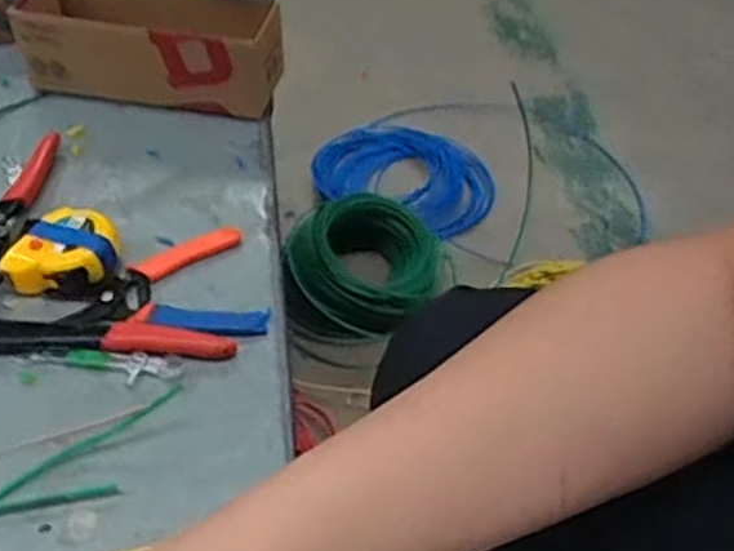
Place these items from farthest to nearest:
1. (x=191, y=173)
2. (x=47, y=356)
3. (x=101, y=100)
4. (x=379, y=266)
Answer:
(x=379, y=266)
(x=101, y=100)
(x=191, y=173)
(x=47, y=356)

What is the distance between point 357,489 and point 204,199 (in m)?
0.47

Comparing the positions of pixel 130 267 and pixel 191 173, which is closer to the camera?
pixel 130 267

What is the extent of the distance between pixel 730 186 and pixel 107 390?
1.30 m

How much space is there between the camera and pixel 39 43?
805 mm

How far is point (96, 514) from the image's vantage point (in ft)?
1.75

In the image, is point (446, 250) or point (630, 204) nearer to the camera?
point (446, 250)

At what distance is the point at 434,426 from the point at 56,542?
0.31 m

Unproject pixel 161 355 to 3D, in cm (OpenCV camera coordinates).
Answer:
(-14.4, 5.6, 61.4)

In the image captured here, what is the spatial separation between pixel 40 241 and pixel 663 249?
1.518 ft

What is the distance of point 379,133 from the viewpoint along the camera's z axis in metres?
1.51

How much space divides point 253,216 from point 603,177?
965mm

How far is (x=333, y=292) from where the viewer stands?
1.18 metres

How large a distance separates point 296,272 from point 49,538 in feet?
2.23

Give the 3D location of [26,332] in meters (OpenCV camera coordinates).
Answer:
(-0.238, 0.039, 0.618)

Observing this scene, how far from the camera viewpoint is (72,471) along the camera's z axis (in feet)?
1.82

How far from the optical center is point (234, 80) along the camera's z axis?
2.599ft

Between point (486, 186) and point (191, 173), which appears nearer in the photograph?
point (191, 173)

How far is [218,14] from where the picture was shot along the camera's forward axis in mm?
817

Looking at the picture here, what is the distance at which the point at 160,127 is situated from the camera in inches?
32.08

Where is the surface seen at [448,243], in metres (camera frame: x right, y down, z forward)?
(0.128, -0.051, 1.338)

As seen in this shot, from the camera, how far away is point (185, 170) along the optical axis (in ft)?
2.51

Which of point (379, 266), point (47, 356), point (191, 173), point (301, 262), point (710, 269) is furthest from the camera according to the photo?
point (379, 266)
